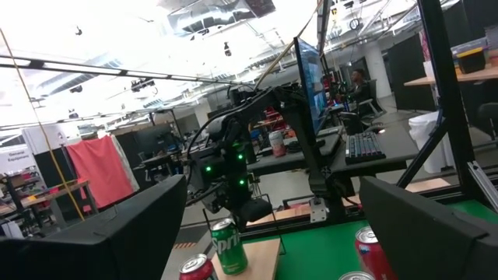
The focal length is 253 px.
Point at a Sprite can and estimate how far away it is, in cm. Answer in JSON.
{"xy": [228, 245], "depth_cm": 58.5}
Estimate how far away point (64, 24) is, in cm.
328.7
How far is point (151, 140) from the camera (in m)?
4.26
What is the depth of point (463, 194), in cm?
67.9
